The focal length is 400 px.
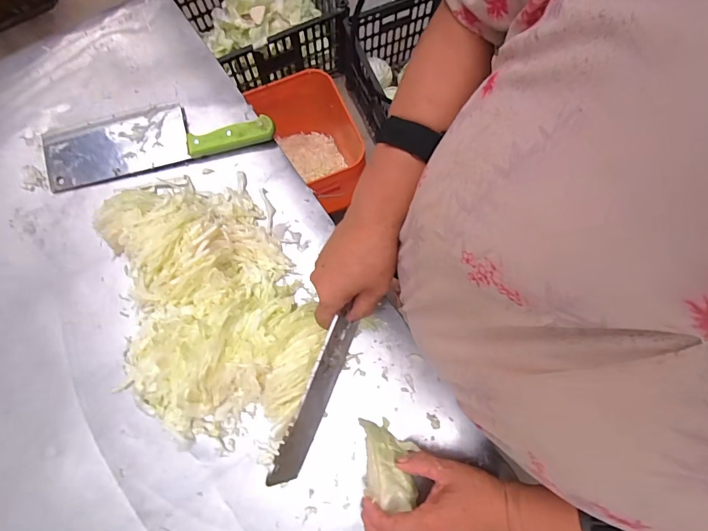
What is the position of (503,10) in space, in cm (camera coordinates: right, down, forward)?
(10.0, -17.0, 26.9)

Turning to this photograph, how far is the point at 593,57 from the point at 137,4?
63.2 centimetres

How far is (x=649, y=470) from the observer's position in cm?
17.2

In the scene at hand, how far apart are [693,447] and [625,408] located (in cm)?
2.5

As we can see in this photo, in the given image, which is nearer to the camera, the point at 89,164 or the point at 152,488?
the point at 152,488

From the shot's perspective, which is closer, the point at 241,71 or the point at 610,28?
the point at 610,28

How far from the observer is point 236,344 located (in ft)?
1.42

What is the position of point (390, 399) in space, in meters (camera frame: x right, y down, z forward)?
(0.042, 0.156, 0.470)

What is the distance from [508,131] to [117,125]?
50.6 cm

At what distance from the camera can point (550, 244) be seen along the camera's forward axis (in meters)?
0.18

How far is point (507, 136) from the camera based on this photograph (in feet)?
0.69

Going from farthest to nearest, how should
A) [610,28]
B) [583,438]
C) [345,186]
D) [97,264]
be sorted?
[345,186] > [97,264] > [583,438] > [610,28]

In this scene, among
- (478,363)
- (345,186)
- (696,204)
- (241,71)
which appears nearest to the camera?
(696,204)

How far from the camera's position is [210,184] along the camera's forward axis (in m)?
0.51

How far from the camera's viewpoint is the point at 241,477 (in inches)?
17.81

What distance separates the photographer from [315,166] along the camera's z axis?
3.971ft

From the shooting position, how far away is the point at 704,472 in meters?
0.15

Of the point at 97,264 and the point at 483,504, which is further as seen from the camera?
the point at 97,264

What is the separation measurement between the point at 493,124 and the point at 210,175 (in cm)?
39.5

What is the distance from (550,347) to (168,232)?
394 mm

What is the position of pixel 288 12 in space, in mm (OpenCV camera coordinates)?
(-206, -800, 1275)

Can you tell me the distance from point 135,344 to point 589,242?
1.527 ft

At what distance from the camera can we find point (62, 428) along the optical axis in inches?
17.93
